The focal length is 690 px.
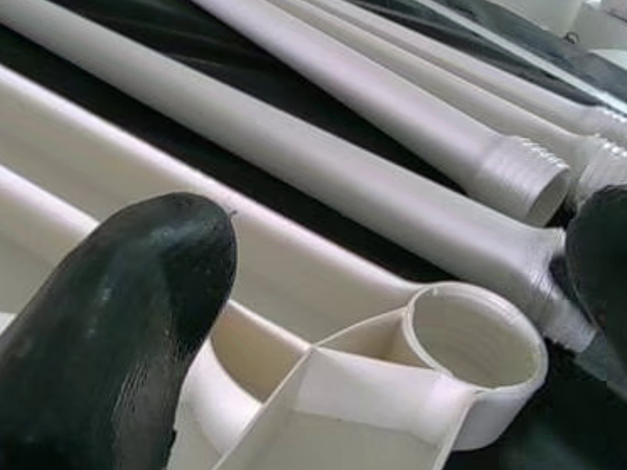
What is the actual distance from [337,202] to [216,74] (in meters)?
0.195

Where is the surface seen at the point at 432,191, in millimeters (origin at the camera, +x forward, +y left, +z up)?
(353, -62, 23)

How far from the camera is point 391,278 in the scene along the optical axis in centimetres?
28.8

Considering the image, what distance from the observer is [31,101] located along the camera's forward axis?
0.341 metres

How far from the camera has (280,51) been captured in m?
0.515

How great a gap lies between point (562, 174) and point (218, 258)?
35.3 centimetres

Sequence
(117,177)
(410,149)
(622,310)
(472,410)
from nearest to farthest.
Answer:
(622,310), (472,410), (117,177), (410,149)

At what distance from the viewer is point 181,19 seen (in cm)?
54.9

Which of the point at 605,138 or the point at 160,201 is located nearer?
the point at 160,201

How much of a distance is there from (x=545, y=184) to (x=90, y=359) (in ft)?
1.198

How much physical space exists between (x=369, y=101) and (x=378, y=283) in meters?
0.215

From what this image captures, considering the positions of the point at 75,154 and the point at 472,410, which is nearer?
the point at 472,410

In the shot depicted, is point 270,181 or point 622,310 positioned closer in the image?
point 622,310

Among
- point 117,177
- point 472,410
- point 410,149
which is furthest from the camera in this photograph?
point 410,149

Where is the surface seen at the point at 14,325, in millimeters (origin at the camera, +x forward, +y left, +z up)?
(67, 28, -9)

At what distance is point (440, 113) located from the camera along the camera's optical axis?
0.445 meters

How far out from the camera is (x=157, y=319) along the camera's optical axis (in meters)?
0.075

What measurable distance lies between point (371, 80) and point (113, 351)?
0.428 m

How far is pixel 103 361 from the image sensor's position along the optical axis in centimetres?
6.4

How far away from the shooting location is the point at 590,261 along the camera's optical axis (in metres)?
0.092

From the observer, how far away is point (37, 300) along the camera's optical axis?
69 mm

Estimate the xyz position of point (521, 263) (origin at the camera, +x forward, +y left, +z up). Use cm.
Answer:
(31.4, -9.6, -1.3)

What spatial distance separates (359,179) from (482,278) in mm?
84
